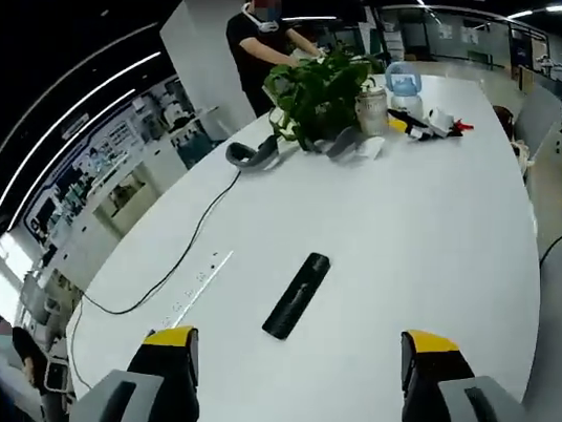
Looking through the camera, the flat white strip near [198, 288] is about 41.1 cm away.
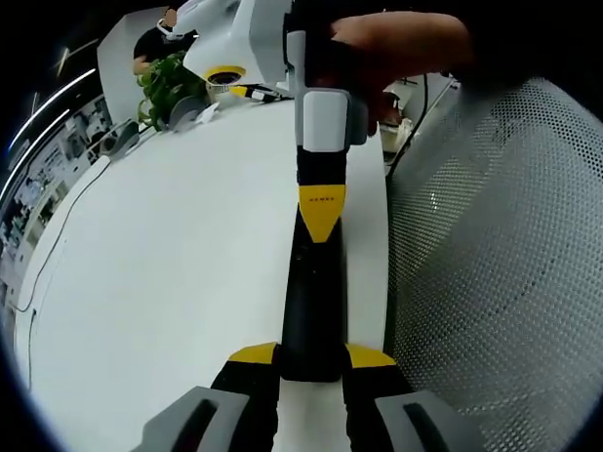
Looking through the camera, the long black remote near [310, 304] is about 12.5 cm away.
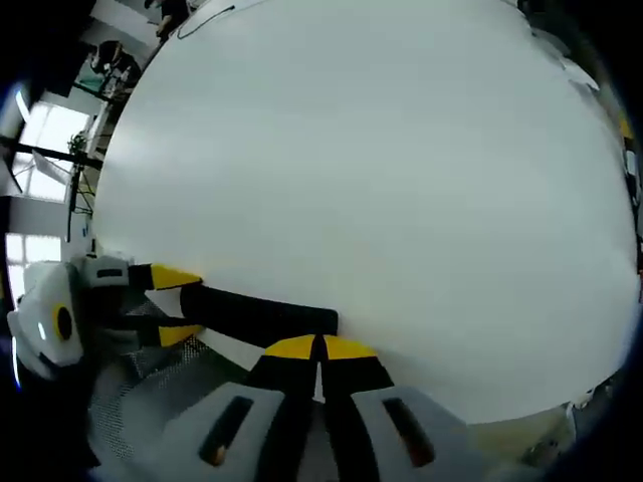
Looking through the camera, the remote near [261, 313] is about 15.2 cm away.
